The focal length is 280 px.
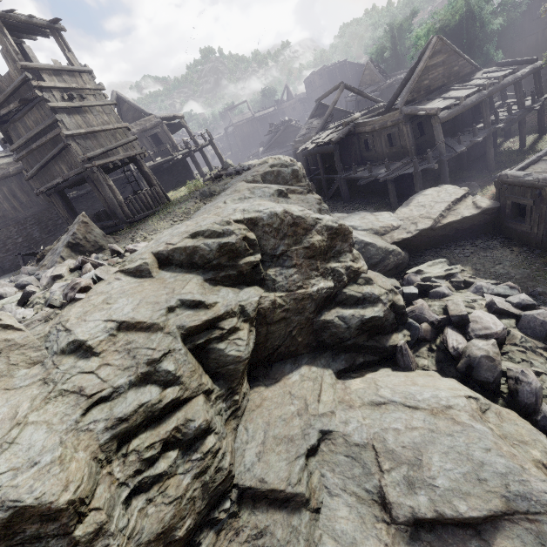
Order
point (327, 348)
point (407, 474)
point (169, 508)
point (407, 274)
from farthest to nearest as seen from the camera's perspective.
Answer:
point (407, 274) > point (327, 348) > point (407, 474) > point (169, 508)

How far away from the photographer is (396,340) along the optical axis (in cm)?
878

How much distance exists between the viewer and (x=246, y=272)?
755cm

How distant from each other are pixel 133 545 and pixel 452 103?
23282 mm

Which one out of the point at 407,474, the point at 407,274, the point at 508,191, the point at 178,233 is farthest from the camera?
the point at 508,191

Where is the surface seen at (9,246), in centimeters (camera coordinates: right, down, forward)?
(-1670, -174, 1772)

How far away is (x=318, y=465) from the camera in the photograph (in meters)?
6.15

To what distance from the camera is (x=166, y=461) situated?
182 inches

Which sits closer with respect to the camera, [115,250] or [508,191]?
[115,250]

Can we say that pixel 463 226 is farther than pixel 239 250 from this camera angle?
Yes

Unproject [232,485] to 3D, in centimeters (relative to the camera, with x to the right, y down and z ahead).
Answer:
(-80, 419, 550)

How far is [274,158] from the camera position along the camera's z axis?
19336 mm

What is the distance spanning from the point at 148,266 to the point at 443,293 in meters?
9.84

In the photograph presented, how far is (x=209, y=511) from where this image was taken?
5.06m

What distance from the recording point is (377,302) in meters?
8.63

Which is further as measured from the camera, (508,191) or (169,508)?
(508,191)

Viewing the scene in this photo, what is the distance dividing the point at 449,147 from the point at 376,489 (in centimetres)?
2012

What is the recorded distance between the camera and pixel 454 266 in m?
11.6

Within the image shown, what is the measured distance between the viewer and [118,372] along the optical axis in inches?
186

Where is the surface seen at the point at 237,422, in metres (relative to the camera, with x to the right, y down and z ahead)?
(-0.81, 3.31, 6.21)

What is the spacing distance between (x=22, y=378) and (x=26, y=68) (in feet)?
39.8

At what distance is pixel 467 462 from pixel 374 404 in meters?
2.11

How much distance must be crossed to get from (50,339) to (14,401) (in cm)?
113
